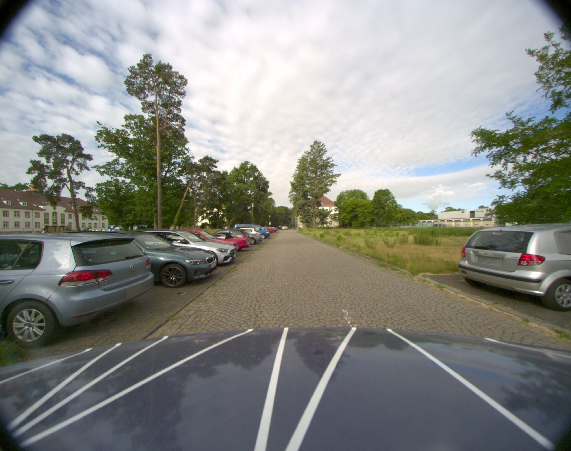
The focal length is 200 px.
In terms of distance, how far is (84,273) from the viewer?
287 centimetres

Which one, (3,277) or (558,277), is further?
(558,277)

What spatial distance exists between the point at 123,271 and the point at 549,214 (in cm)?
1158

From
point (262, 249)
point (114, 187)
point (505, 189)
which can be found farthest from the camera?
point (114, 187)

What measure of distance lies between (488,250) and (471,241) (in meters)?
0.36

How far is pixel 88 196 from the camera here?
4560 cm

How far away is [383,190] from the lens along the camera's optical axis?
56.3 meters

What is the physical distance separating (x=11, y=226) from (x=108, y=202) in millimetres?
40708

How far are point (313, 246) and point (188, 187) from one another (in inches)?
1700

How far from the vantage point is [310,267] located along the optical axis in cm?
767

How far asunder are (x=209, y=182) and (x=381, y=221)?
156ft

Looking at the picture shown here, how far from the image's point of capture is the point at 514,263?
369 centimetres

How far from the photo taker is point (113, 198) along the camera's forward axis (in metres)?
62.6

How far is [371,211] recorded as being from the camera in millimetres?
60398

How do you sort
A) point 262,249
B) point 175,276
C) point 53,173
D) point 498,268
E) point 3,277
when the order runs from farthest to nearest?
1. point 53,173
2. point 262,249
3. point 175,276
4. point 498,268
5. point 3,277

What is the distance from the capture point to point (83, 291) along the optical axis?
2.81m

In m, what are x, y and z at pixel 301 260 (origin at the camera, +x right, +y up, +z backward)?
(0.70, -1.51, -9.29)

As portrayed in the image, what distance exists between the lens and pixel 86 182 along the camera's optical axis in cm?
4510

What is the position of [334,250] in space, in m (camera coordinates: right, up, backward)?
(3.10, -1.49, -13.05)

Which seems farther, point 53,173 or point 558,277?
point 53,173

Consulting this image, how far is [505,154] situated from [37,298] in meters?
12.4

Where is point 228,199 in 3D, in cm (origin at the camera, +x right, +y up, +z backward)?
(-1996, 978, -6936)

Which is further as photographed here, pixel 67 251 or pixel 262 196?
pixel 262 196
